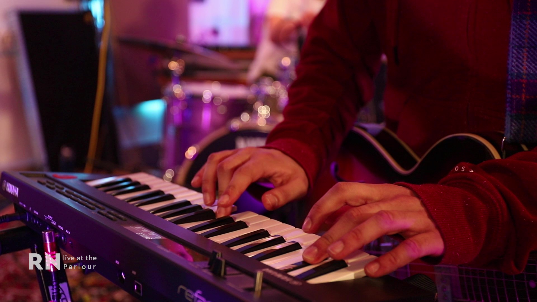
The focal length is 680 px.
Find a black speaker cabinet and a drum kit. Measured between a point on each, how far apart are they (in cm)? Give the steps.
Black speaker cabinet: pixel (60, 81), depth ≈ 339.6 cm
Drum kit: pixel (212, 108), depth ≈ 294.5 cm
Offset across the image ≈ 81.4 cm
Depth offset = 339.6 - 294.5 = 45.1 cm
Distance = √(offset across the image² + depth offset²) = √(81.4² + 45.1²) = 93.1 cm
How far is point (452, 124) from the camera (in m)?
1.391
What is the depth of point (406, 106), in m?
1.476
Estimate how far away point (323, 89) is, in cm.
150.6
